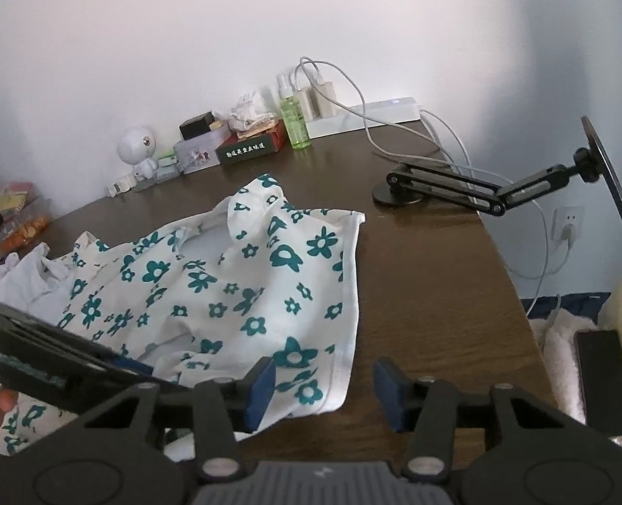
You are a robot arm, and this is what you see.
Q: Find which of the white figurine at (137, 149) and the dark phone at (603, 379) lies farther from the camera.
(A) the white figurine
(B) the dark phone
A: A
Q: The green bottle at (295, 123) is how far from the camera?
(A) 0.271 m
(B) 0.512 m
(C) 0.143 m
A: B
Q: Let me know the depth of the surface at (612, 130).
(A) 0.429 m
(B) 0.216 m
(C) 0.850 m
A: A
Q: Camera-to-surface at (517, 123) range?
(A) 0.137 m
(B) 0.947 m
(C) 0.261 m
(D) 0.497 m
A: D
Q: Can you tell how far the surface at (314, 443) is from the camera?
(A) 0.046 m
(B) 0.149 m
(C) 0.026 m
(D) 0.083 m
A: B
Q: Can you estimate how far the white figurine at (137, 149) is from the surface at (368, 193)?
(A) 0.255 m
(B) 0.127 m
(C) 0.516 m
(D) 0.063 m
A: C
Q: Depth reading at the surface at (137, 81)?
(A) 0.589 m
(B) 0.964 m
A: A
